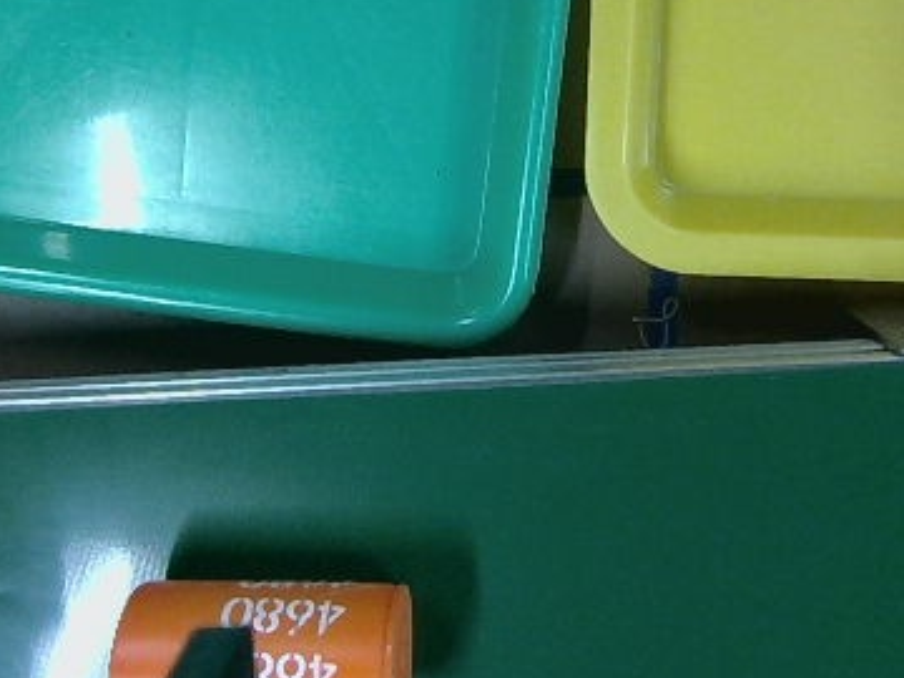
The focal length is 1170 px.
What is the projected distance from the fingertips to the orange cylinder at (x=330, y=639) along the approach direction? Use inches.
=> 6.1 inches
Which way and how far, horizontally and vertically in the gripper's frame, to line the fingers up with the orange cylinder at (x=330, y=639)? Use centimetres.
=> Left: 6.4 centimetres and down: 7.5 centimetres
